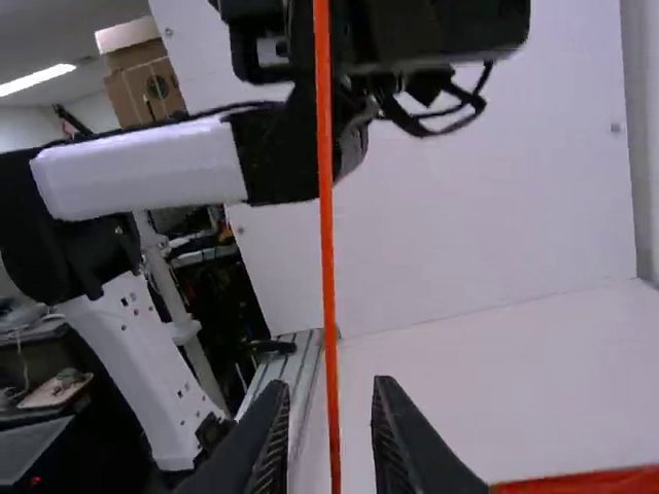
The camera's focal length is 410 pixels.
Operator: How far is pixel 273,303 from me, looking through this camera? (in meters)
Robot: about 0.896 m
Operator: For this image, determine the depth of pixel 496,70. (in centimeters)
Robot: about 69.9 cm
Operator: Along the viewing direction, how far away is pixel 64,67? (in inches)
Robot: about 151.9 in
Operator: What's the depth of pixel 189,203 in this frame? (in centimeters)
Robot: about 26.9 cm
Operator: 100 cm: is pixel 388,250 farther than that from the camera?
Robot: no
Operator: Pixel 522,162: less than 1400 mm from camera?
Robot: yes
